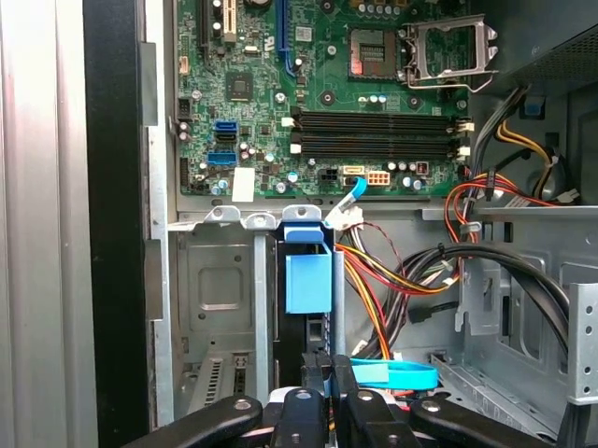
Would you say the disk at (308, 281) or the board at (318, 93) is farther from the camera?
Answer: board
